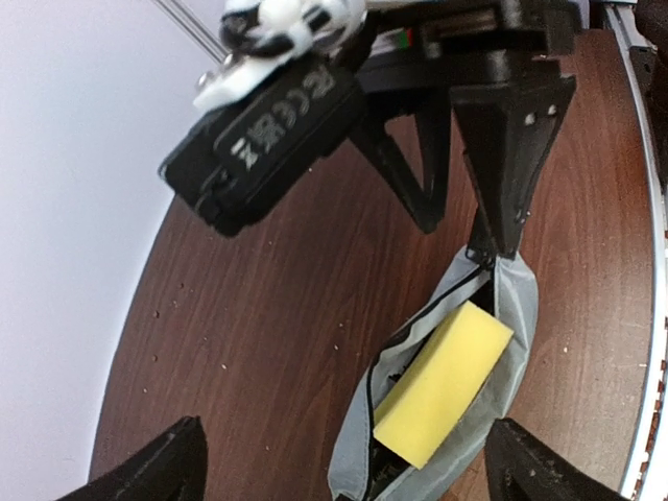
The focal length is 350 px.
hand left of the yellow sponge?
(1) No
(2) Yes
2
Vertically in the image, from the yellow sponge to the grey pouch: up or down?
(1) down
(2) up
1
